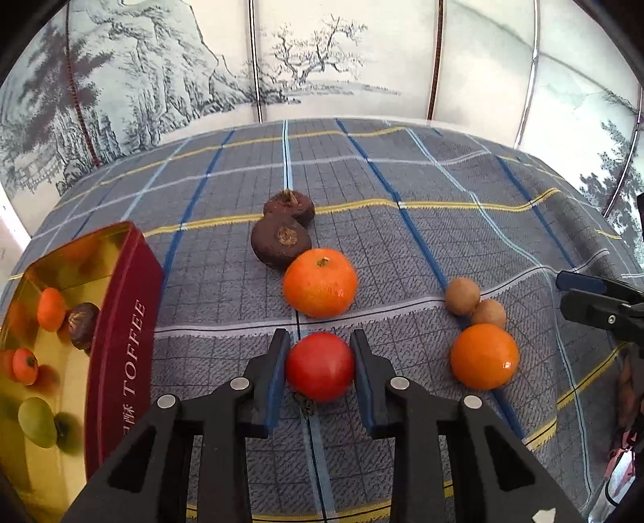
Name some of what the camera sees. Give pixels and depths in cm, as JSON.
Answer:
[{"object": "dark brown round fruit", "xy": [280, 245], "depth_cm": 15.3}, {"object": "red tomato", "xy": [319, 366], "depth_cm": 9.4}, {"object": "dark red tin", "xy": [120, 342], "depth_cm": 9.5}, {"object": "plaid cloth", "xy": [402, 241], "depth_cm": 18.7}, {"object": "mandarin", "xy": [319, 282], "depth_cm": 12.4}]

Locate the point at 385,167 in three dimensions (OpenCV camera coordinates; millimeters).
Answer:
(79, -129, 277)

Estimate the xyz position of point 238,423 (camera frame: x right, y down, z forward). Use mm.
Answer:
(-25, 45, 62)

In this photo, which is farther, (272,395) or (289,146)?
(289,146)

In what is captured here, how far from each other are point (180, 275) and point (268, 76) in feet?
1.871

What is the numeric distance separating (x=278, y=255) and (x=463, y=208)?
19.9 cm

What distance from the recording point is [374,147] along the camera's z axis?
12.74 inches

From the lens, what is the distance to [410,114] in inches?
22.86

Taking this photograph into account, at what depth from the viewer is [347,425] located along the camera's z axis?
104 millimetres

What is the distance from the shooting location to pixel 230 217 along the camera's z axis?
211 millimetres

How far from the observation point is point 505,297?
0.148m

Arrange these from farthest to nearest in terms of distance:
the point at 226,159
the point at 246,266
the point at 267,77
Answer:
1. the point at 267,77
2. the point at 226,159
3. the point at 246,266

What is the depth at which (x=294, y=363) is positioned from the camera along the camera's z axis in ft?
0.323

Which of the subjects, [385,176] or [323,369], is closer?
[323,369]

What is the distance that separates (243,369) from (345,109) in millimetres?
662

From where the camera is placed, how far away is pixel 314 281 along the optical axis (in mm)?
125

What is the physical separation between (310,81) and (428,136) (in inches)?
14.21

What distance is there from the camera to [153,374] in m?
0.116
